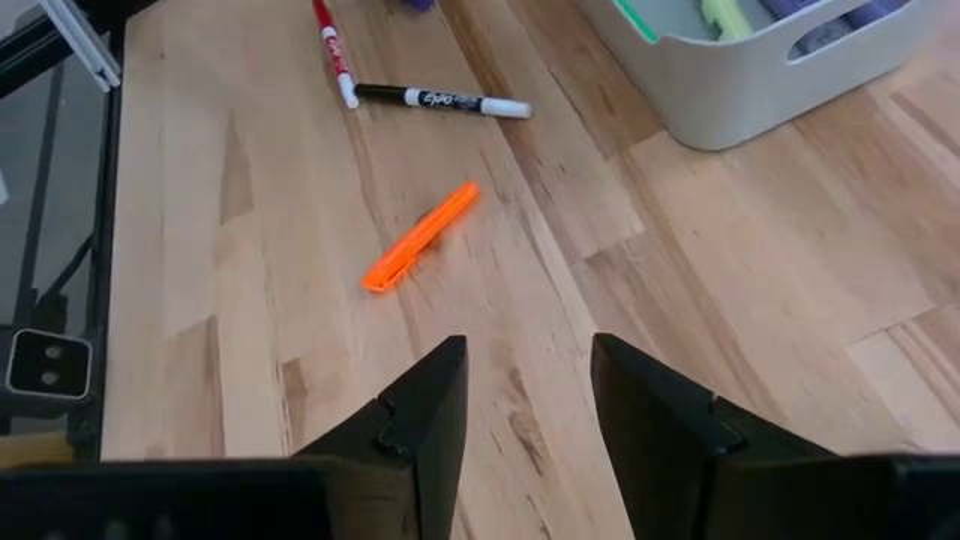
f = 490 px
(1) how far ahead along the gripper direction is the orange marker at (398, 260)
I need it in millimeters.
Solution: Approximately 168 mm
(2) What's the distance between the gripper's fingertips and the red-and-white marker at (338, 68)? I need it in millimeters.
Solution: Approximately 331 mm
(3) How big is the sideways gap from the hand to the orange marker at (398, 260), and which way? I need it in millimeters.
Solution: 62 mm to the left
